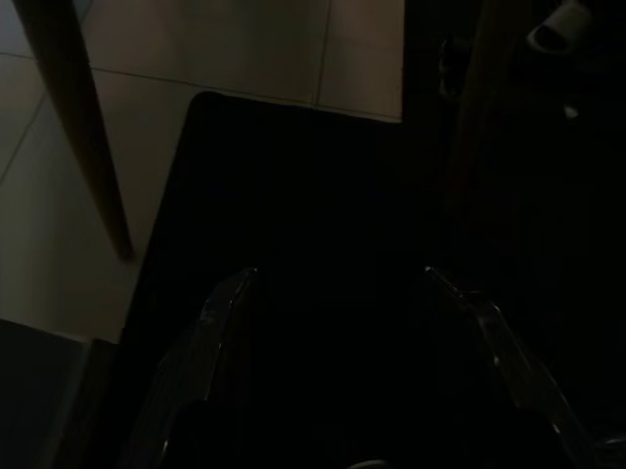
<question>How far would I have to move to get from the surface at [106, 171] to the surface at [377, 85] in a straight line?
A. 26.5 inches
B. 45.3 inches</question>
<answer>A.</answer>
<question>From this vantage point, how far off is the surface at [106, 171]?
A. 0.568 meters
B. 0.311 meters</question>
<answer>A.</answer>
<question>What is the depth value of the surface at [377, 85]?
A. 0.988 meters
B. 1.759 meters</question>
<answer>A.</answer>
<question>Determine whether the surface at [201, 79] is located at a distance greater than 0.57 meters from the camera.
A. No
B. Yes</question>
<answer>B.</answer>
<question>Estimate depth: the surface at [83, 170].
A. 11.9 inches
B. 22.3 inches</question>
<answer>B.</answer>
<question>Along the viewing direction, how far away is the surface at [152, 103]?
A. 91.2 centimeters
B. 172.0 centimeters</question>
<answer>A.</answer>
